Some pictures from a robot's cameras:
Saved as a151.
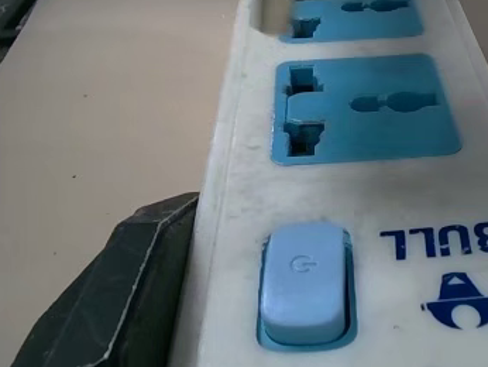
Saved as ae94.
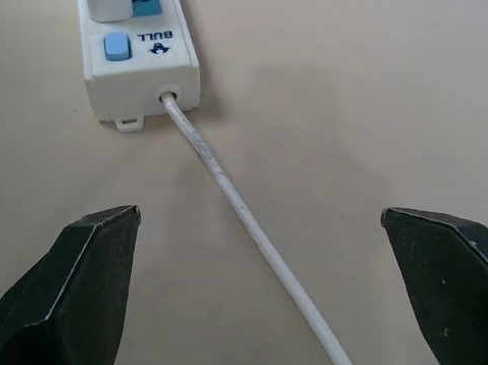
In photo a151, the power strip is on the right.
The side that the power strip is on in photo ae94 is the left.
